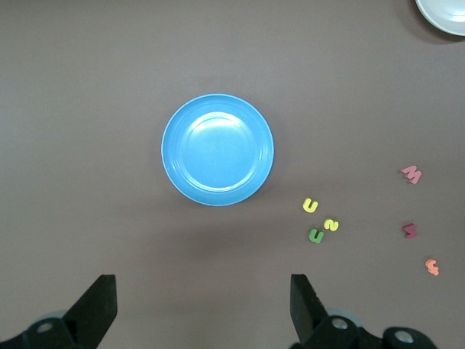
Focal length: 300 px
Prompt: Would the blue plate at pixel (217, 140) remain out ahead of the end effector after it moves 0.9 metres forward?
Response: no

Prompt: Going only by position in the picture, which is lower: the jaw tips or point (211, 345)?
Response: point (211, 345)

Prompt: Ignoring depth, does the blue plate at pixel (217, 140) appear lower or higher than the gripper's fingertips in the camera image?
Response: higher

